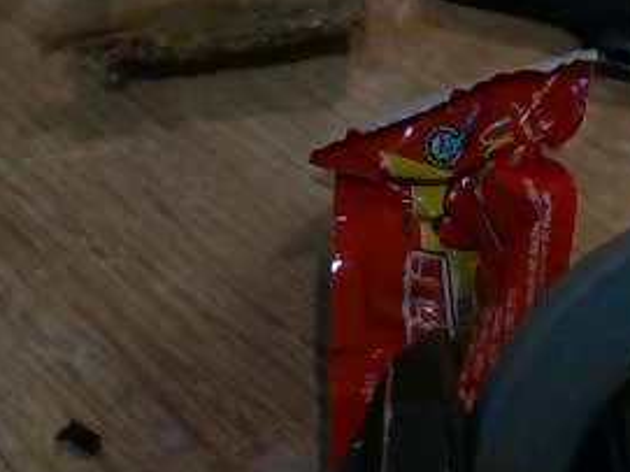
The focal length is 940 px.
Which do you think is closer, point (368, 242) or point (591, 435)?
point (591, 435)

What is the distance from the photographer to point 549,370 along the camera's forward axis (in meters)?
0.07

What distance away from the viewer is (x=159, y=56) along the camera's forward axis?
175 millimetres

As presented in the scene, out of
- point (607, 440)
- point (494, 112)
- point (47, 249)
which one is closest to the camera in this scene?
point (607, 440)

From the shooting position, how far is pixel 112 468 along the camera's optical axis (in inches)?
5.79

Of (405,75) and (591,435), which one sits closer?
(591,435)

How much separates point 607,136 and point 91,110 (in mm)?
95

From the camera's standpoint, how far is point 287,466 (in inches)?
5.61

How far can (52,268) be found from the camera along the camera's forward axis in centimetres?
16.7

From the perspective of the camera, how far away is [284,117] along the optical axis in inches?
6.85

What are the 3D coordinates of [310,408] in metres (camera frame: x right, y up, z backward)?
(0.000, -0.026, -0.146)

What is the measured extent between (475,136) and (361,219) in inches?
0.78

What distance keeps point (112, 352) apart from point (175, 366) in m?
0.01

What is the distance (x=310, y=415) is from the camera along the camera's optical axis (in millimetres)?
146

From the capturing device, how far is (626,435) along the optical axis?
7.2 cm

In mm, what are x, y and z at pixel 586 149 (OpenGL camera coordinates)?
(48, 15, -160)
